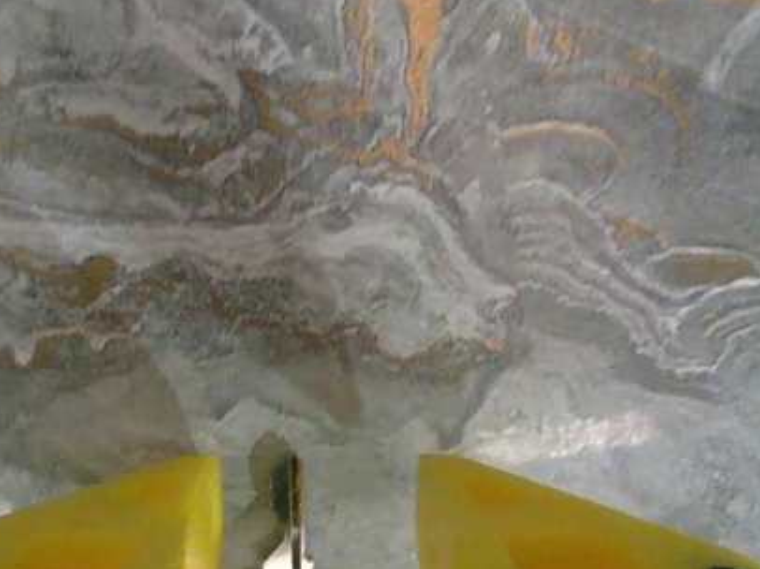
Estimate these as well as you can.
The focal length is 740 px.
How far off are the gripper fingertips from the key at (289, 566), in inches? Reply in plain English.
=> The key at (289, 566) lies roughly 0.5 in from the fingertips.
